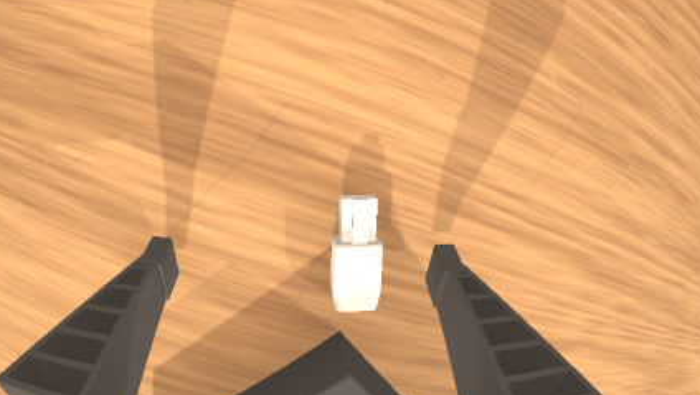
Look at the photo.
Along the tool's pointing axis, how far past the tip is the spot at pixel [335, 182] (cm)?
Answer:
1.8
I need to know whether the spot at pixel [94, 138] is less than 4 cm from the hand's fingertips. Return a boolean.
Answer:
False
how far sideways is the plug from the tool tip
Answer in cm. Use signs: + is left.
Answer:
-1.8
